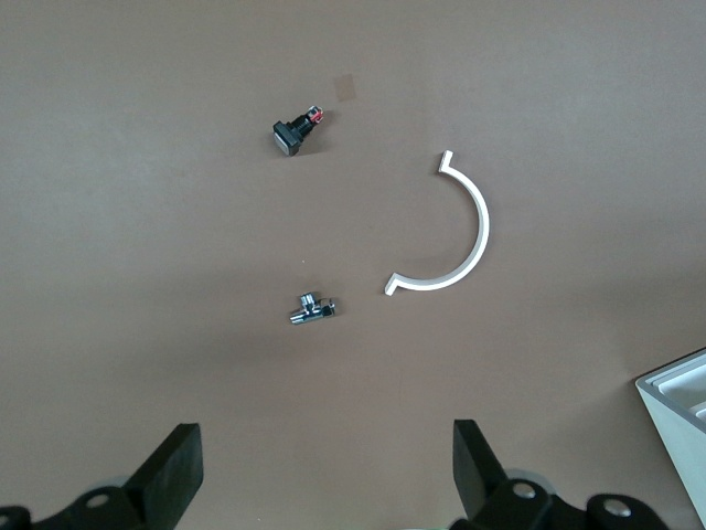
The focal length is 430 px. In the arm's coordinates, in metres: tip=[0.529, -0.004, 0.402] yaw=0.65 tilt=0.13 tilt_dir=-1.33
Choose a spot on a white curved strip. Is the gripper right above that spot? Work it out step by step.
White curved strip: pixel (398, 281)
Spot straight below the gripper: (364, 252)
Error right in the picture ≈ 0.044 m
Error up in the picture ≈ -0.035 m
Picture right, in the arm's axes = (cos(yaw), sin(yaw)) = (cos(0.65), sin(0.65)) = (0.796, 0.605)
Picture up, in the arm's axes = (-sin(yaw), cos(yaw)) = (-0.605, 0.796)
Move = error right × picture right + error up × picture up = 0.044 × (0.796, 0.605) + (-0.035) × (-0.605, 0.796) = (0.056, -0.001) m
Target = tip + move = (0.529, -0.004) + (0.056, -0.001) = (0.585, -0.005) m
Length of the move = √(0.056² + (-0.001)²) = 0.056 m
Lined up (within 0.02 m)? 0.056 ≥ 0.02, so no
